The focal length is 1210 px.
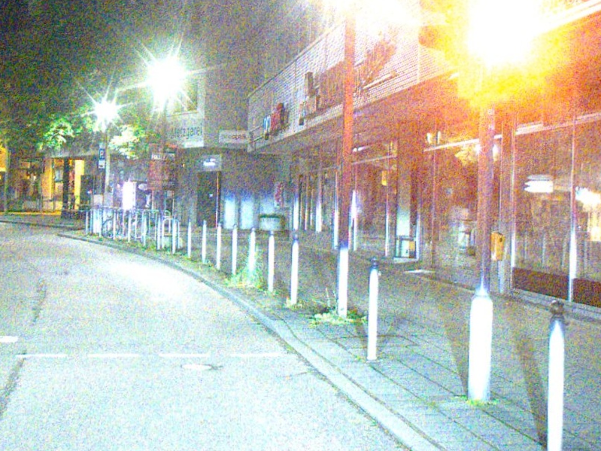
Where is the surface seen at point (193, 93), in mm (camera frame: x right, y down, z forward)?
(-4817, -5694, 54727)

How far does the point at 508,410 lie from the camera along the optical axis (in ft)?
28.8

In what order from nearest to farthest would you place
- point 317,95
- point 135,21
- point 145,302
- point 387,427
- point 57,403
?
1. point 387,427
2. point 57,403
3. point 145,302
4. point 317,95
5. point 135,21

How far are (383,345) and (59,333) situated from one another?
12.1ft

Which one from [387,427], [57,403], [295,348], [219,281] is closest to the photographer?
[387,427]

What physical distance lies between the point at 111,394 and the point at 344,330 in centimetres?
470

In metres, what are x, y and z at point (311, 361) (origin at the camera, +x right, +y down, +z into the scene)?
(0.10, 1.23, 11.60)

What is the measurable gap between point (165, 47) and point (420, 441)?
47749mm

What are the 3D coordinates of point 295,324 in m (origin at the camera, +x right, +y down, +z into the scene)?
(-0.06, 1.08, 13.99)

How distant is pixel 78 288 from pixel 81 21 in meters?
32.2

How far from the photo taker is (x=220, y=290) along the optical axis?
64.3 feet

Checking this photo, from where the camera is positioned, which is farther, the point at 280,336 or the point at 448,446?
the point at 280,336

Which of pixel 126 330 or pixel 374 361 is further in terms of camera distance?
pixel 126 330

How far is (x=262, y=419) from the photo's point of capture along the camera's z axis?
860 cm

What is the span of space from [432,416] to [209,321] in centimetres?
671

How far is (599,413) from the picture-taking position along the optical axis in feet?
28.5

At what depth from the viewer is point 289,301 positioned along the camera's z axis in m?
16.2

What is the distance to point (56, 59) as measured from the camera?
50.7 m

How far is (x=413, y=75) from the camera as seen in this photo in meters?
20.0

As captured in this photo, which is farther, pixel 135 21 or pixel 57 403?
pixel 135 21

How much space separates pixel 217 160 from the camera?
51649mm

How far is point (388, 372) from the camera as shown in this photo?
35.5 ft

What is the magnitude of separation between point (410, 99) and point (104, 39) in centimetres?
2791
